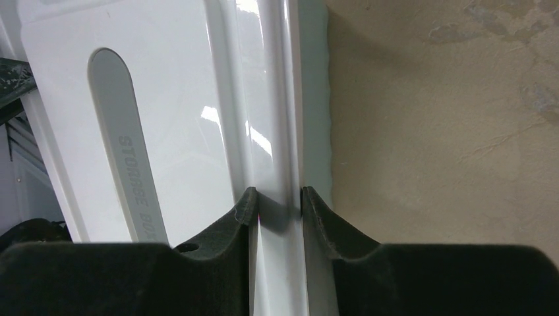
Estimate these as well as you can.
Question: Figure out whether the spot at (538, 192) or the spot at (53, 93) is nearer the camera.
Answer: The spot at (53, 93)

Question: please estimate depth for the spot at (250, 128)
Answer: 12 centimeters

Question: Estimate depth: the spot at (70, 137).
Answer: 18 centimeters

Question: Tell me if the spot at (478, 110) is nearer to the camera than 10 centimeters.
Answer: No

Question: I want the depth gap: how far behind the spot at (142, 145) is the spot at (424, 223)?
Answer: 10 centimeters

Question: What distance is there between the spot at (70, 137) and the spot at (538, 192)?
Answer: 34 centimeters

